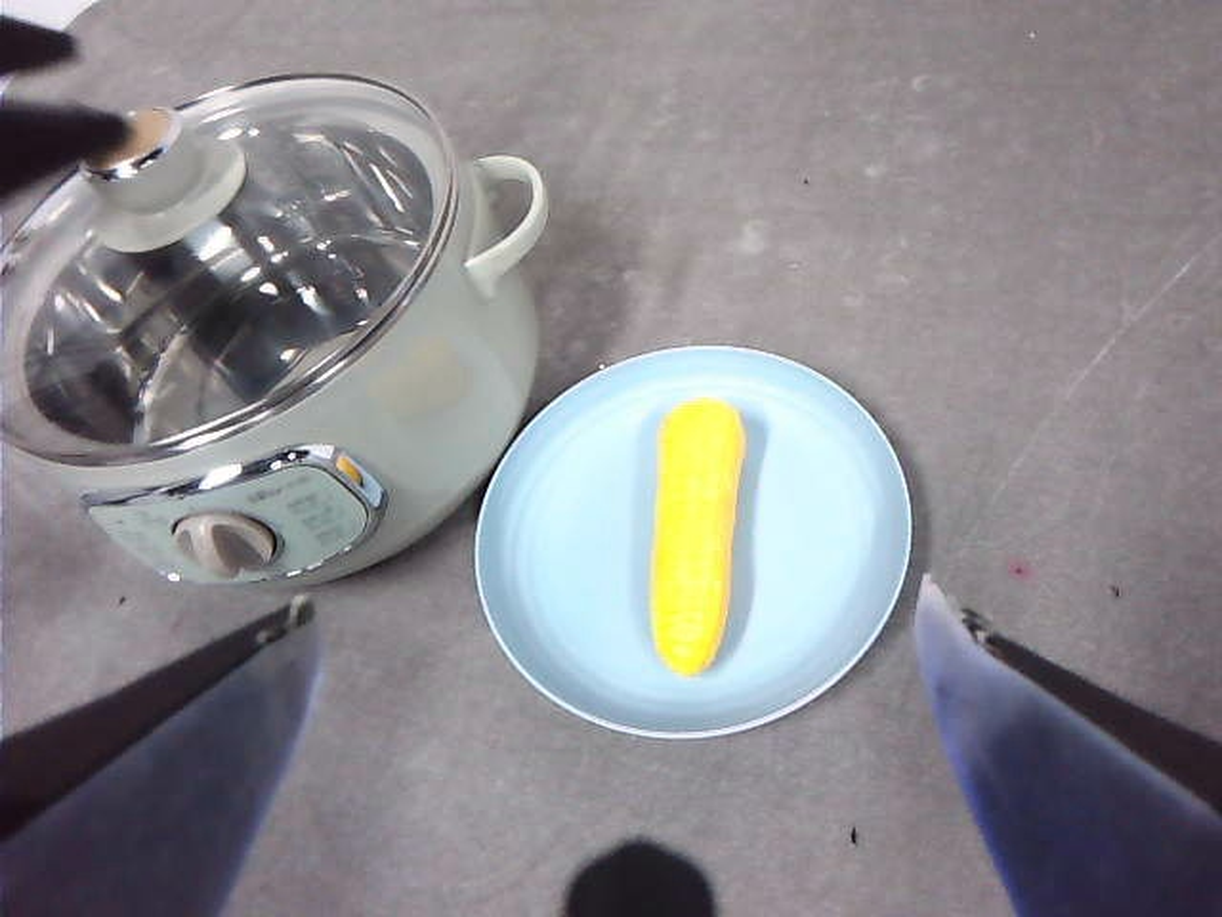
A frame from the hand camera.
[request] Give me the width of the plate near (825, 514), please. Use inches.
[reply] I'd say 7.8in.
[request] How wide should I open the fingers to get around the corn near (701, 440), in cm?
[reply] About 3.5cm.
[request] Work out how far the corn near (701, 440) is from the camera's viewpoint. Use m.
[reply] I'd estimate 0.399m.
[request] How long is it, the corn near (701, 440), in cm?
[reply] 13.1cm end to end.
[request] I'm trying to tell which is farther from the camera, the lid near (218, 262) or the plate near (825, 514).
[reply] The lid, it's more distant.
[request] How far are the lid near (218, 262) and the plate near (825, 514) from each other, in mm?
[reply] That's roughly 352mm.
